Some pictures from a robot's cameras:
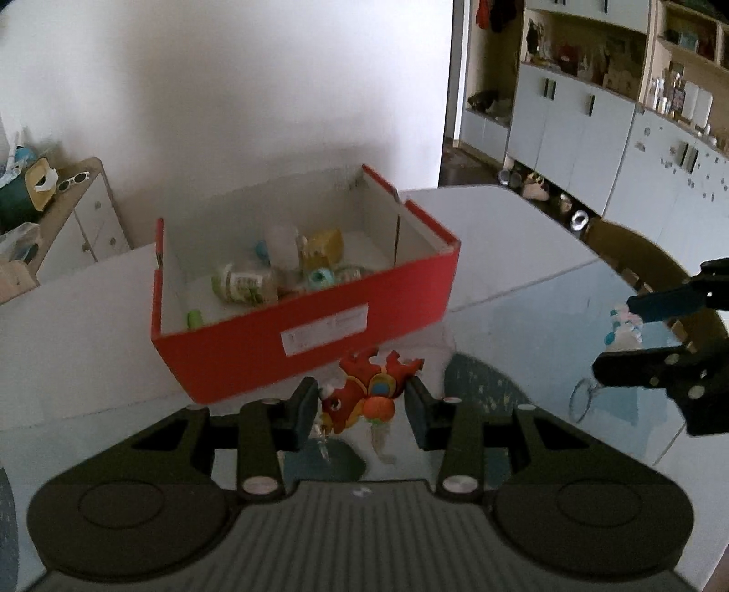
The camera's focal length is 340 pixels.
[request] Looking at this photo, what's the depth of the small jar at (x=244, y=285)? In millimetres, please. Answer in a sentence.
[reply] The camera's distance to the small jar at (x=244, y=285) comes out to 355 millimetres.
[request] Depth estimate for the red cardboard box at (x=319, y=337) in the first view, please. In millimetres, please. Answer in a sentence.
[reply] From where the picture was taken, the red cardboard box at (x=319, y=337) in the first view is about 291 millimetres away.
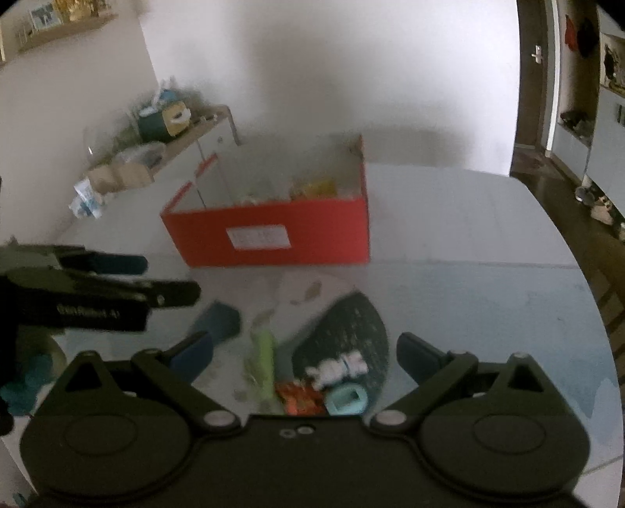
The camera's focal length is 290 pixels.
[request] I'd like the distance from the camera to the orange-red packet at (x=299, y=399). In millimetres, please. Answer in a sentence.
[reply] The estimated depth of the orange-red packet at (x=299, y=399) from the camera is 242 millimetres.
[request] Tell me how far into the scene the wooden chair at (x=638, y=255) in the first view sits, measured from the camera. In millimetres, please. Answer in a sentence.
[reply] The camera's distance to the wooden chair at (x=638, y=255) in the first view comes out to 472 millimetres.
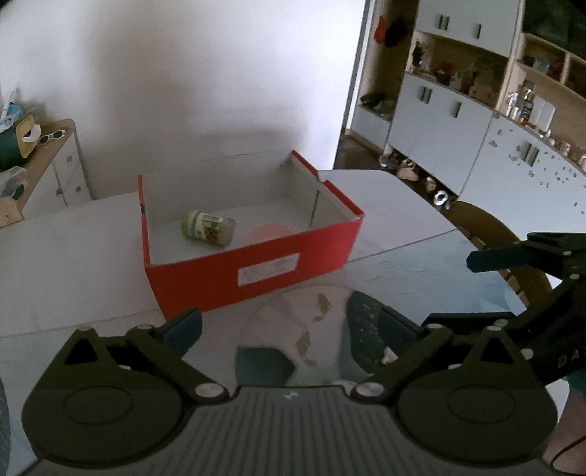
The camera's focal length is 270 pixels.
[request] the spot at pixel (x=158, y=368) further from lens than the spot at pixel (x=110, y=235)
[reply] No
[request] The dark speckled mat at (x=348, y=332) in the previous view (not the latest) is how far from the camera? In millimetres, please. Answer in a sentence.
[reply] The dark speckled mat at (x=348, y=332) in the previous view (not the latest) lies at roughly 303 millimetres from the camera.
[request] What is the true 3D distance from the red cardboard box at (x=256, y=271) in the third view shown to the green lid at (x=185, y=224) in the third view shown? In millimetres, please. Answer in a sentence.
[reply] The real-world distance between the red cardboard box at (x=256, y=271) in the third view shown and the green lid at (x=185, y=224) in the third view shown is approximately 157 millimetres.
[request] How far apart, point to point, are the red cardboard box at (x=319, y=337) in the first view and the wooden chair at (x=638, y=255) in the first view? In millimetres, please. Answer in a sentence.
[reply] The estimated distance from the wooden chair at (x=638, y=255) in the first view to the red cardboard box at (x=319, y=337) in the first view is 591 millimetres.
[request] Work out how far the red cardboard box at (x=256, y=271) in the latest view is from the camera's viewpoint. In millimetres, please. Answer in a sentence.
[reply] Along the camera's viewing axis, the red cardboard box at (x=256, y=271) in the latest view is 317 millimetres out.
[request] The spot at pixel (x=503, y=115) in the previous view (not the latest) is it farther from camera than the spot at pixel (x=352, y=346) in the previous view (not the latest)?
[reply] Yes
